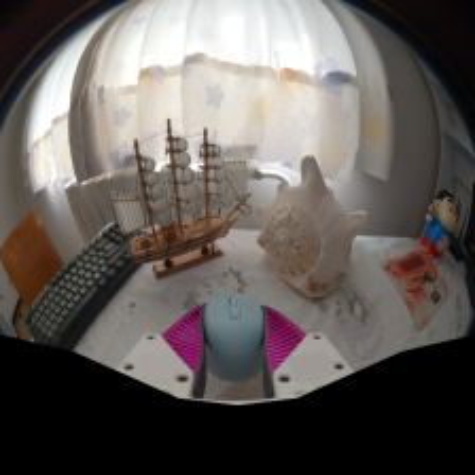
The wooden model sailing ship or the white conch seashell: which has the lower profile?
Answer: the white conch seashell
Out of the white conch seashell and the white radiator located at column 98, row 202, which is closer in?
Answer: the white conch seashell
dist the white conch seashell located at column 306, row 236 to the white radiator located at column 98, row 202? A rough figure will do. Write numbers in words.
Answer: seven hundred thirty millimetres
